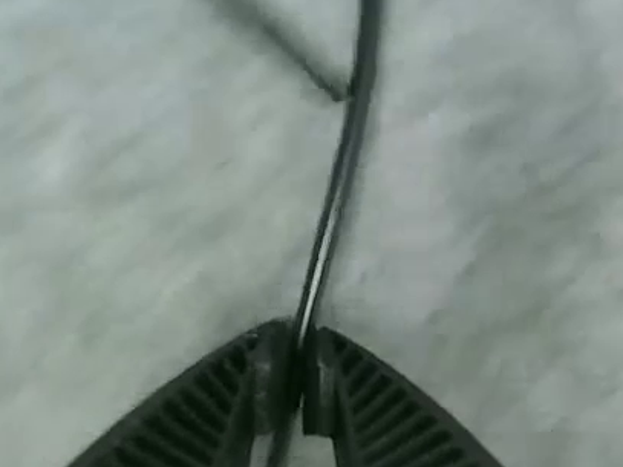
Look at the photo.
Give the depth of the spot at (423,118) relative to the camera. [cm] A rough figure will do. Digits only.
12

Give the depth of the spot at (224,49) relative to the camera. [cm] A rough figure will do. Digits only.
11

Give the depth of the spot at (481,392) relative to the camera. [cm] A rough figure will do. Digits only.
14

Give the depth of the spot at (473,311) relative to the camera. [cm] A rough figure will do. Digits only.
13

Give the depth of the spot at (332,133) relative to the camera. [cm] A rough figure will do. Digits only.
12

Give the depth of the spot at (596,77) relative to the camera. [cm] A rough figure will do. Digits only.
13

